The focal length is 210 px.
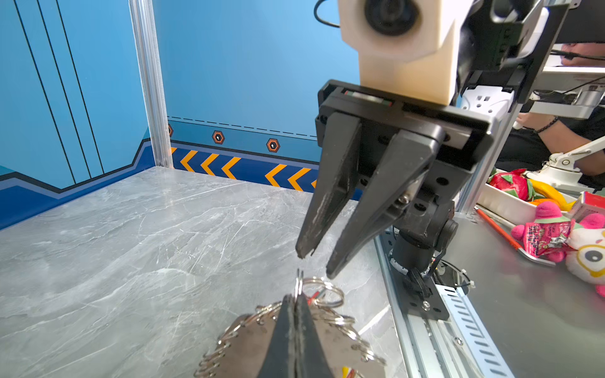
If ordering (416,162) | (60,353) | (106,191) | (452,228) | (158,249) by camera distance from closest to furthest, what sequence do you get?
(416,162) < (60,353) < (452,228) < (158,249) < (106,191)

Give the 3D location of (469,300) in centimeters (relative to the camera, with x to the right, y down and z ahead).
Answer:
(29.5, 18.2, 35.7)

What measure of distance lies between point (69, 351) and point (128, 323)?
5.4 centimetres

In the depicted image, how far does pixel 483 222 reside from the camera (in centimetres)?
60.0

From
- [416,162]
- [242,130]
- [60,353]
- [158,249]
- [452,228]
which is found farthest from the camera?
[242,130]

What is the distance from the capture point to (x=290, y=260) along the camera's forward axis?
39.6 centimetres

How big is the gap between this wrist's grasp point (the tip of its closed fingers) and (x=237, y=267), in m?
0.304

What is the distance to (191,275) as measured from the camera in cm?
34.6

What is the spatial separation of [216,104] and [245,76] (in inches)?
5.26

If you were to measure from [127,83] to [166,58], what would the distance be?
13.6cm

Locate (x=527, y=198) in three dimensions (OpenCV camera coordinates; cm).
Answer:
(69.2, 3.8, 62.9)

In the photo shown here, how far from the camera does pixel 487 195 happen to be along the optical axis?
654 mm

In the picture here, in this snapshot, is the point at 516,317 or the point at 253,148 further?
the point at 253,148

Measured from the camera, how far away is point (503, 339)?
0.991 feet

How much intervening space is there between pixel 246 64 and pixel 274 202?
0.396 metres

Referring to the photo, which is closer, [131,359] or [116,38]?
[131,359]

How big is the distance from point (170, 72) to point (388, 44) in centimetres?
79.5

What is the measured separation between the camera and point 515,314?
343 millimetres

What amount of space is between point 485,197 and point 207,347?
0.821 meters

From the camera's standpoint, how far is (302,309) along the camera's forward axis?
80 mm

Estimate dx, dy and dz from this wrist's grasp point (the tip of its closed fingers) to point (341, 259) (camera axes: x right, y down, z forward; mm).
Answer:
(24, -16, 11)

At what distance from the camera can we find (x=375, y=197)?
0.108 m

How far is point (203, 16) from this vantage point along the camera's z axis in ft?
2.000

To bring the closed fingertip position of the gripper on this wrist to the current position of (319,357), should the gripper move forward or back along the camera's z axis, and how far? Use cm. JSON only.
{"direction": "back", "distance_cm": 3.3}

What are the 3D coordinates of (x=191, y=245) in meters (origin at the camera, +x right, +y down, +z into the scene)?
(-0.198, 0.108, 0.406)

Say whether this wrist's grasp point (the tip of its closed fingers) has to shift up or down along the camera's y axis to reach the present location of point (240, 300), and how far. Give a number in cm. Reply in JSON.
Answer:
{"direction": "down", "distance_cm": 10.9}

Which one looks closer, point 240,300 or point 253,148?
point 240,300
